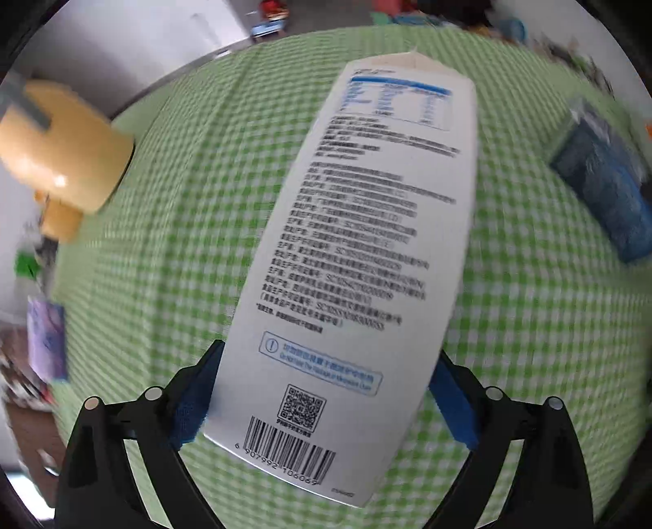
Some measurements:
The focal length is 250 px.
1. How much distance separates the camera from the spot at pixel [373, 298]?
~78 millimeters.
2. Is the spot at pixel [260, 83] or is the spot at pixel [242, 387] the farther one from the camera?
The spot at pixel [260, 83].
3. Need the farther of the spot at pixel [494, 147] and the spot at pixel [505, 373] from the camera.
The spot at pixel [494, 147].
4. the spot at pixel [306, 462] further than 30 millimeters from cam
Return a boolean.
True
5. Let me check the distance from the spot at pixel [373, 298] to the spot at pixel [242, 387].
~57 millimeters.
